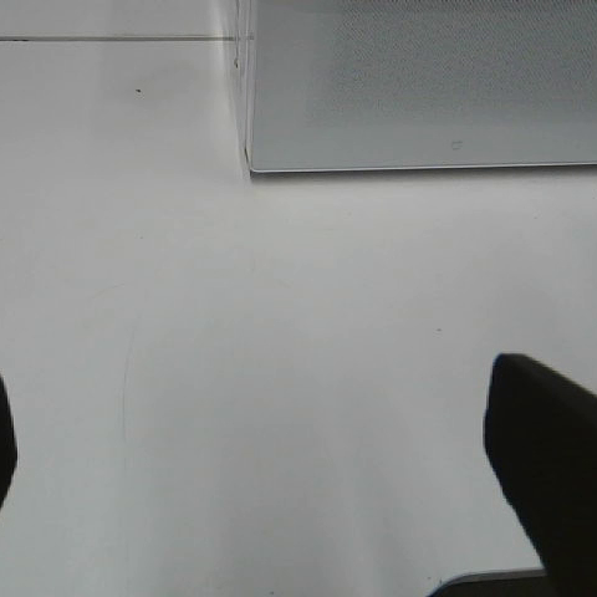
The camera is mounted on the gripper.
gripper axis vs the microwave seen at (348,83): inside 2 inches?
nope
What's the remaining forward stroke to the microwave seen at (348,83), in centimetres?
Around 39.1 centimetres forward.
